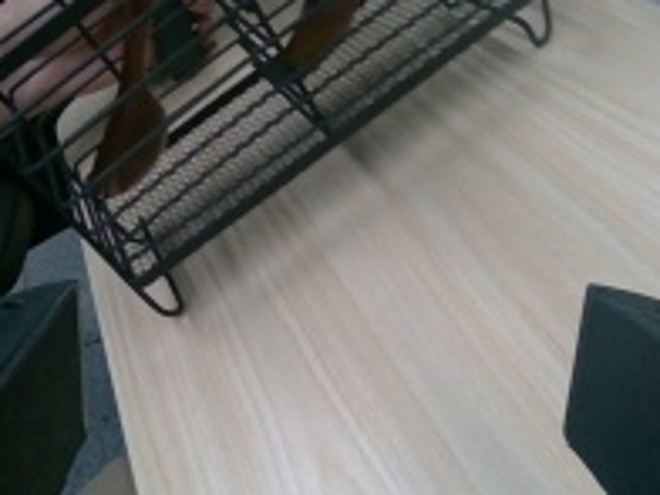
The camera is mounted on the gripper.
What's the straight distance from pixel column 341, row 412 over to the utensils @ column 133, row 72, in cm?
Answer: 14.5 cm
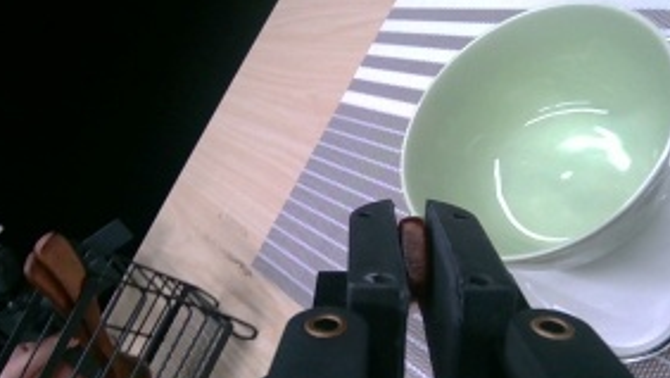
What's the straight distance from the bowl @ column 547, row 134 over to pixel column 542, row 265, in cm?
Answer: 9.5 cm
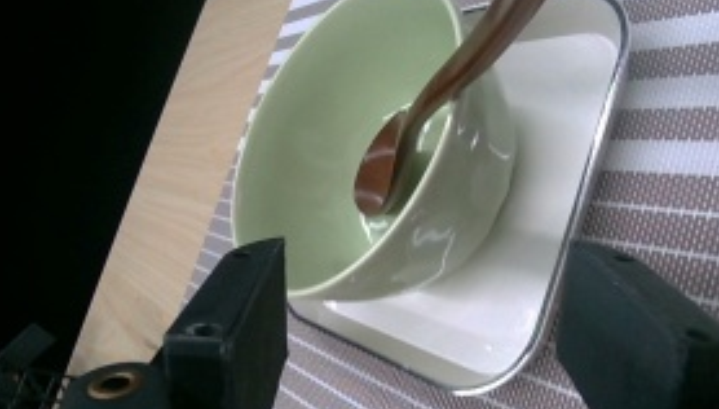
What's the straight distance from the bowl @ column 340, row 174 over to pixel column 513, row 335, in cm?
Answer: 11.1 cm
